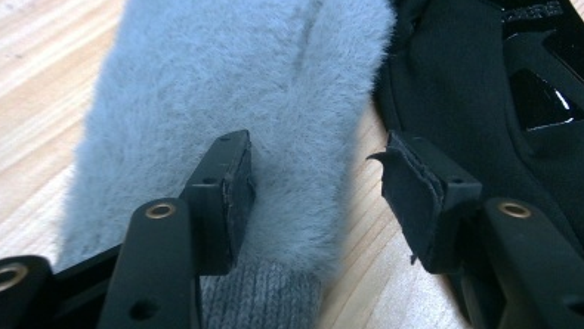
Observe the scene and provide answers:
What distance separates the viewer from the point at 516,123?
0.379 feet

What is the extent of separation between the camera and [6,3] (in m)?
0.16

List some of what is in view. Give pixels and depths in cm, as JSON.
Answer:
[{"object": "fluffy grey mitten", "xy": [206, 80], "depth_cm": 12.6}, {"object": "black glove", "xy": [485, 96], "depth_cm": 12.0}]

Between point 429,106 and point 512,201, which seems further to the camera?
point 429,106

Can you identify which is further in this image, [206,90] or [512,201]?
[206,90]

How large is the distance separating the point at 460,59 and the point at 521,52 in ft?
0.08

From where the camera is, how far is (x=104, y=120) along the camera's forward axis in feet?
0.40

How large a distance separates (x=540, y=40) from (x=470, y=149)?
0.209 feet

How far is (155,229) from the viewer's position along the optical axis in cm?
6.7

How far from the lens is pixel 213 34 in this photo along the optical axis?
132 millimetres

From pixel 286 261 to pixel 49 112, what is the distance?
12.1 cm

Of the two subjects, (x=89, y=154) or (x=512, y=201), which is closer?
(x=512, y=201)

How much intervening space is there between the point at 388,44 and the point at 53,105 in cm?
14.2

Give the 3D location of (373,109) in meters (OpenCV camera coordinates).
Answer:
(0.033, -0.022, 0.129)

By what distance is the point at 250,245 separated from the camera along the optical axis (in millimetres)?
103

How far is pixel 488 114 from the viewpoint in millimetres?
117

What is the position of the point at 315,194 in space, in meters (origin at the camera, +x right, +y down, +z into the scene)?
(0.008, 0.010, 0.106)

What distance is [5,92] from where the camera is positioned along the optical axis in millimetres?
142
